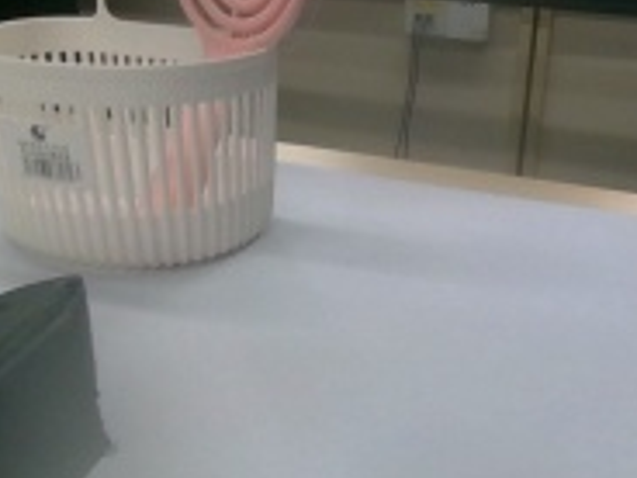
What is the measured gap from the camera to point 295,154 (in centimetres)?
61.1

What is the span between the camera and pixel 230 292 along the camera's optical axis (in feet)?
1.16

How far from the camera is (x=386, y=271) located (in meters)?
0.37

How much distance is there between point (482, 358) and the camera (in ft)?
0.97

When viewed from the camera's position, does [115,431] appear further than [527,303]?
No

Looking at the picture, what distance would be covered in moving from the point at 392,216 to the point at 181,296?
144 millimetres

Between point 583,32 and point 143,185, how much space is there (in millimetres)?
1284

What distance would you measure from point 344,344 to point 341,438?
0.194 ft

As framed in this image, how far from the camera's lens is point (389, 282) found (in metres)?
0.36

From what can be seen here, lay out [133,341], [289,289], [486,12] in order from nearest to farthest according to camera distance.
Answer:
1. [133,341]
2. [289,289]
3. [486,12]

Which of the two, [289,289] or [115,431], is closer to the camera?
[115,431]

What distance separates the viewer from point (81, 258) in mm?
376

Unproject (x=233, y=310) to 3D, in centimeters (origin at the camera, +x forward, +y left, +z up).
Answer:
(33.7, 3.6, -3.1)

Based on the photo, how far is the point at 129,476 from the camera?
0.797 ft

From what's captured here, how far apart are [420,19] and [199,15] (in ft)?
3.97

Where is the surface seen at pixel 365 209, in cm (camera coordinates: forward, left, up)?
(44.7, -2.9, 1.7)

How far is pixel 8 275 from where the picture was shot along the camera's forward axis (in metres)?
0.37

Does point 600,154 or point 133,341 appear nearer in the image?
point 133,341

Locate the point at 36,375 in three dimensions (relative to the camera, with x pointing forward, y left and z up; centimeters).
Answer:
(7.3, 2.6, -1.3)

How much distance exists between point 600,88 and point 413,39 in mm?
392

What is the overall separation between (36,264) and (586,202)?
359 mm

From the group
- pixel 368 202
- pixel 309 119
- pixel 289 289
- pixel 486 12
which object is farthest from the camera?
pixel 309 119

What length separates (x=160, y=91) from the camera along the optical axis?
1.098 feet
